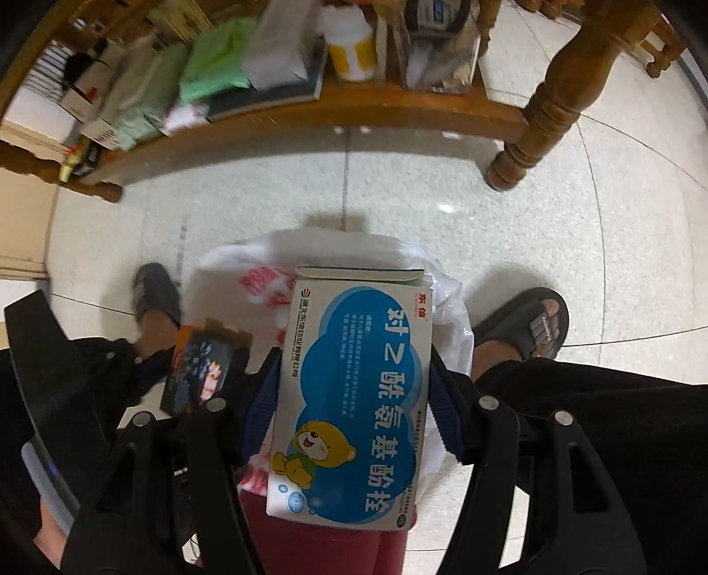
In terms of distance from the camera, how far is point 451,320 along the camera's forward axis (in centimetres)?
17.3

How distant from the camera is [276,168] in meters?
0.445

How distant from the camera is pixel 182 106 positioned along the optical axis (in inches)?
10.31

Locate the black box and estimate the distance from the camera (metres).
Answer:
[204,367], 0.158 metres

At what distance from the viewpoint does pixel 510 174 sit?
0.322 meters

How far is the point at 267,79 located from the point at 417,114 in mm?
170

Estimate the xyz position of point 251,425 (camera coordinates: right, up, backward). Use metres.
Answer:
(-0.032, -0.044, -0.072)

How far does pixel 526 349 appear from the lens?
286 mm

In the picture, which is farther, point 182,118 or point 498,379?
point 182,118

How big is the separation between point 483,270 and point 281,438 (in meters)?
0.383

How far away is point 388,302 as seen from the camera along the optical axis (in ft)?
0.359

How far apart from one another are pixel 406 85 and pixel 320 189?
235 millimetres

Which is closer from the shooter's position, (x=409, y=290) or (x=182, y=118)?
(x=409, y=290)

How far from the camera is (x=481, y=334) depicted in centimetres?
34.6

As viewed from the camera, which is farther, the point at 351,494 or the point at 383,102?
the point at 383,102

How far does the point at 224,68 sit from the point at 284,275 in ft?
0.850

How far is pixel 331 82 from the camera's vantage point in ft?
0.816

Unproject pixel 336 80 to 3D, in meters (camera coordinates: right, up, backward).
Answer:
(-0.021, 0.233, -0.248)
